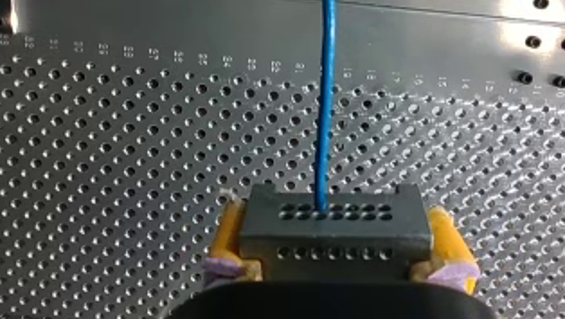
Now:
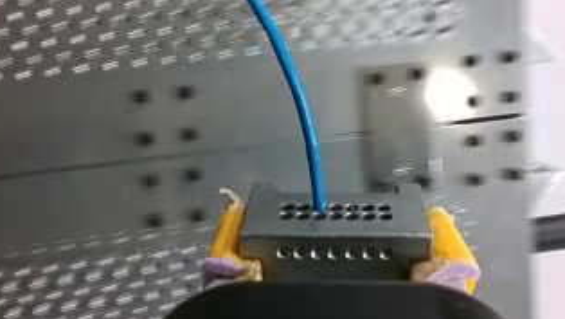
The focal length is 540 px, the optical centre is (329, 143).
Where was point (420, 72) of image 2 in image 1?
out of view
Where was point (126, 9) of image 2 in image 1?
out of view
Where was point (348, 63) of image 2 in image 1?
out of view
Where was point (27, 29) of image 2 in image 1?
out of view
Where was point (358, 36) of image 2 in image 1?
out of view
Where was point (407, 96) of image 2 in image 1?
out of view
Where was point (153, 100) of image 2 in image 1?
out of view
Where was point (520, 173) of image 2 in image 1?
out of view
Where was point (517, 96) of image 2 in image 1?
out of view
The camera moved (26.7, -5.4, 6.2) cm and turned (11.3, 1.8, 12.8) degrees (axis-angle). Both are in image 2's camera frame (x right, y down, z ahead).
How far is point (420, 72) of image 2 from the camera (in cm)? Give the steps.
In image 1: out of view, so can't triangulate
Depth by eye ≈ 40.0 cm
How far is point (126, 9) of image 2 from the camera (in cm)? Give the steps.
In image 1: out of view, so can't triangulate
Depth by eye ≈ 38.2 cm
